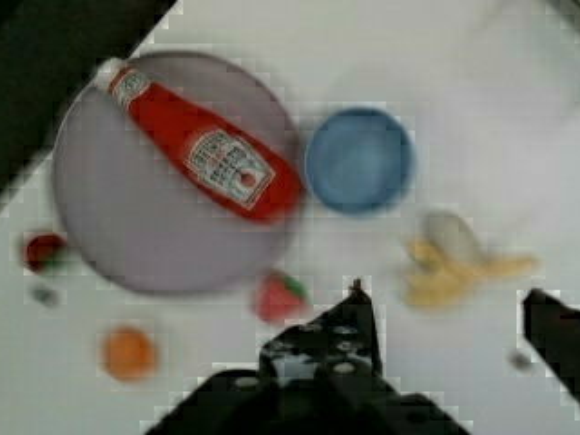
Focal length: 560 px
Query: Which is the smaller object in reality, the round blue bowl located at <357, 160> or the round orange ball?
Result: the round orange ball
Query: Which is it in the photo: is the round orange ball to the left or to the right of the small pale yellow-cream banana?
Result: left
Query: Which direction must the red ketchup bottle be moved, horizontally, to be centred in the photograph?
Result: right
